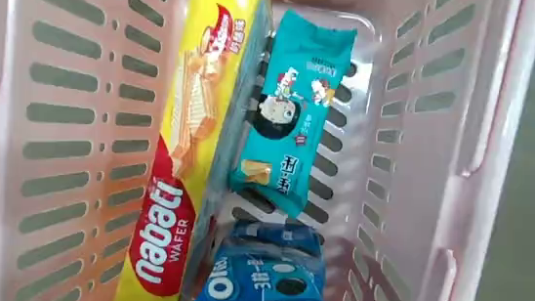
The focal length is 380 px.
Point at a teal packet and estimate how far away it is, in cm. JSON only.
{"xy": [310, 56], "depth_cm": 23.9}
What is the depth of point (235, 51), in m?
0.181
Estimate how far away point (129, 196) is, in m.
0.253
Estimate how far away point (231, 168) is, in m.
0.252
